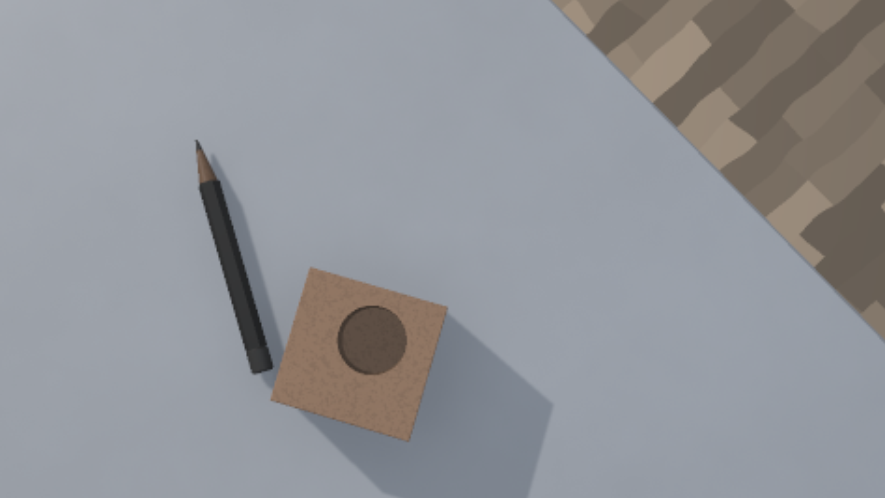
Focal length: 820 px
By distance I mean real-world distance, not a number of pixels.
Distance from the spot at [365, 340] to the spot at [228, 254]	77 millimetres
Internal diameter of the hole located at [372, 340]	31 millimetres
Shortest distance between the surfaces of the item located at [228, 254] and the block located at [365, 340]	7 millimetres
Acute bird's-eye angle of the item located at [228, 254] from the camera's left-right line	73 degrees
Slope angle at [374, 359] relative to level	0 degrees
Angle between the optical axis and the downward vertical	7 degrees
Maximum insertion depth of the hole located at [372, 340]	28 millimetres
